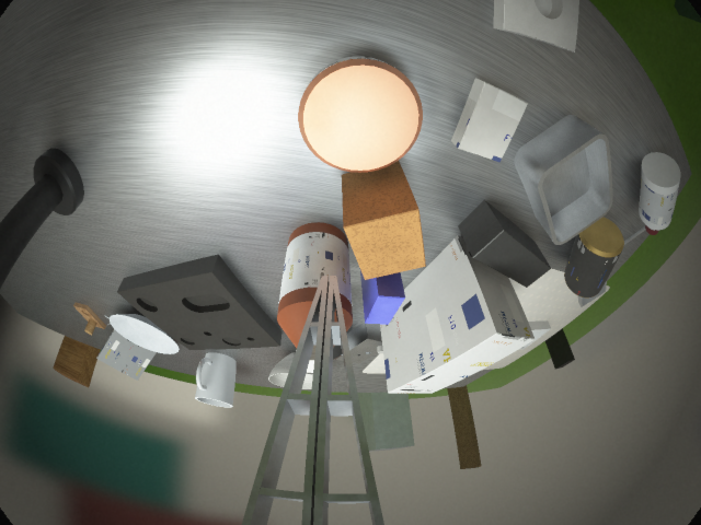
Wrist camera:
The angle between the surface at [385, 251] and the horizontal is 0 degrees.
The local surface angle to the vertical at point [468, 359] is 89 degrees.
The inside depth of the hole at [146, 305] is 0.4 inches.
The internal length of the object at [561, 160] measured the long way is 4.4 inches.
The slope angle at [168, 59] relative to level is 0 degrees.
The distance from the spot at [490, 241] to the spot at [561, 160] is 4.1 inches.
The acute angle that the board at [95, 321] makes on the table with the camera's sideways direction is 80 degrees.
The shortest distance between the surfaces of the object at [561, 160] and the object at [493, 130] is 1.1 inches.
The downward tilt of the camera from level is 42 degrees.
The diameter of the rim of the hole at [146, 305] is 1.5 inches.
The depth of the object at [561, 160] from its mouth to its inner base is 1.5 inches.
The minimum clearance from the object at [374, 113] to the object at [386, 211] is 0.5 inches.
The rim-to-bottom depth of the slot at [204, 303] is 0.5 inches.
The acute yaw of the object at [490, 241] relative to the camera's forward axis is 58 degrees.
